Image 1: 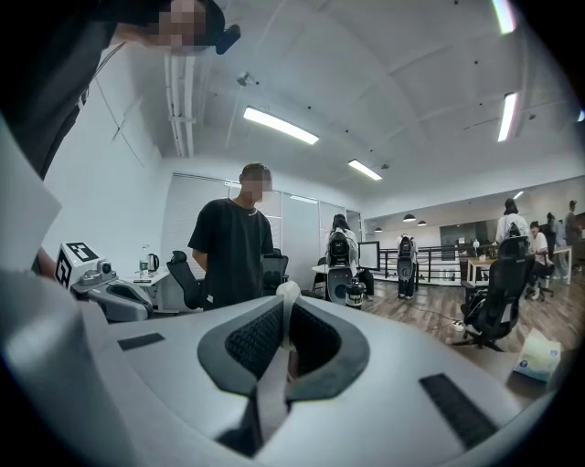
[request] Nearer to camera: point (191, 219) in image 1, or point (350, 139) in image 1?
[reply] Point (191, 219) in image 1.
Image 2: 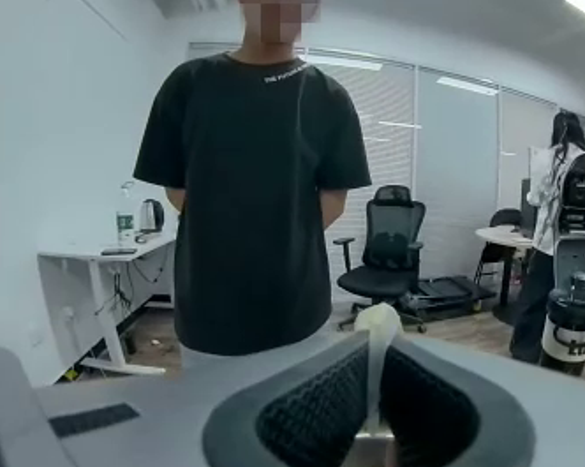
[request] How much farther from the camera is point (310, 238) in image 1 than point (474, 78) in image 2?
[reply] 117 centimeters.
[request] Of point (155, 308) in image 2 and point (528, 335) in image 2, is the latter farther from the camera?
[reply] Nope.
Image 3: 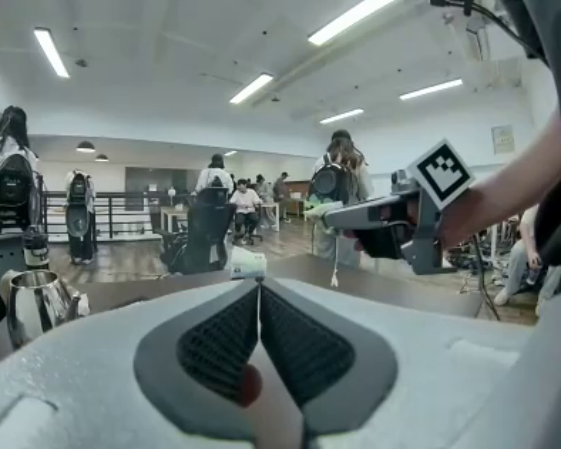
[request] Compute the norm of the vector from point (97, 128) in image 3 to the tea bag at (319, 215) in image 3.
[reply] 498 centimeters.
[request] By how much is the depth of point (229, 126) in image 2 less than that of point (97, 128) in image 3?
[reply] 260 centimeters.
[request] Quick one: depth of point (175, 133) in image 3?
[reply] 405 centimeters.
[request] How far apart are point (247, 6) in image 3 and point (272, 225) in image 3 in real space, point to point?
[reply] 483 centimeters.
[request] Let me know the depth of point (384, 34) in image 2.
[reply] 211 centimeters.
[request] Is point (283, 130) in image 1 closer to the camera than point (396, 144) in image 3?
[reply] Yep.
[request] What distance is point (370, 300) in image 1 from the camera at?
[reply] 249 centimeters.
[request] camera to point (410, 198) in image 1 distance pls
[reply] 331 centimeters.
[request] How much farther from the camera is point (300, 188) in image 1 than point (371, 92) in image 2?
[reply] 106 centimeters.
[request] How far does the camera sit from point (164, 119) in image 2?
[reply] 55 centimeters.
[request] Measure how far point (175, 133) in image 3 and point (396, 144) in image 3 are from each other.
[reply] 529 centimeters.
